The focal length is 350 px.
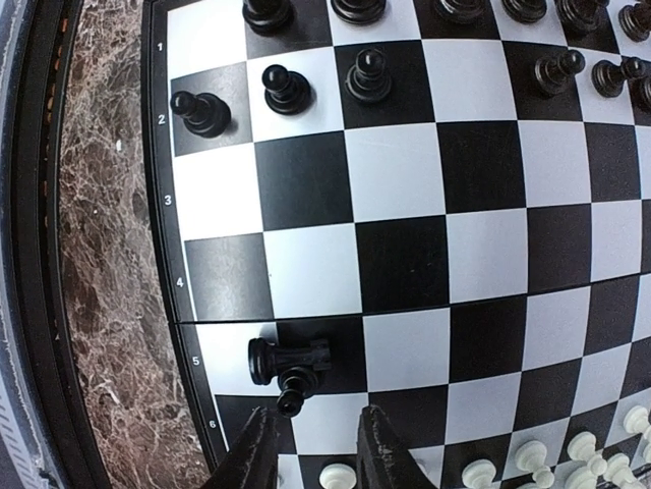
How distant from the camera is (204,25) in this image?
112mm

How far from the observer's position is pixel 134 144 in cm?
13.8

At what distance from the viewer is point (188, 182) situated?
0.397 ft

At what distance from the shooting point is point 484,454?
4.86 inches

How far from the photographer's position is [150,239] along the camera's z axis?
14.3 cm

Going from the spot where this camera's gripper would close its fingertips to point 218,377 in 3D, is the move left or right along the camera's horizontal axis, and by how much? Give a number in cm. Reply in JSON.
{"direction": "left", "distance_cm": 4.0}

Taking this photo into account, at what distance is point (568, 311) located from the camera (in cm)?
11.2

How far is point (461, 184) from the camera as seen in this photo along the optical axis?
0.363ft

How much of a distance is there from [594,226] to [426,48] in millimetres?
93

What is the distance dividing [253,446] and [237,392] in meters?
0.064

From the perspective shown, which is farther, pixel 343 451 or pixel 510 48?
pixel 343 451

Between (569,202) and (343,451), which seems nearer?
(569,202)

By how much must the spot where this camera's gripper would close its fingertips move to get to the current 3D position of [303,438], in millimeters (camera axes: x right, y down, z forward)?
(-6, 28, 37)

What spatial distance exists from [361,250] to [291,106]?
0.053 meters

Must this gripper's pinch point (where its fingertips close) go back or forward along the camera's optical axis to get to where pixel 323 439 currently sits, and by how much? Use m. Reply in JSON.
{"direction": "forward", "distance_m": 0.036}

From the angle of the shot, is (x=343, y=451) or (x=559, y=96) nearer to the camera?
(x=559, y=96)

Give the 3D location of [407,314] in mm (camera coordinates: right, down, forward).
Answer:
(32, 24, 119)

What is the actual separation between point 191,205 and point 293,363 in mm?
67

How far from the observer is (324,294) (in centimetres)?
12.1

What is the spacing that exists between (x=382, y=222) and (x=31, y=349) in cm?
22.2

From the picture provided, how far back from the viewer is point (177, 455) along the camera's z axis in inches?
6.27

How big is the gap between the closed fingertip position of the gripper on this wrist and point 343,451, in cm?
5.1

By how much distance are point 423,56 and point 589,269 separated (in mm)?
103

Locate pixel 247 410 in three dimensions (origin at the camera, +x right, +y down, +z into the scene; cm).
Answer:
(-2.8, 6.8, 13.1)

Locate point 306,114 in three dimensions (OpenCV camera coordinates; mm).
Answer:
(-3, -44, 113)
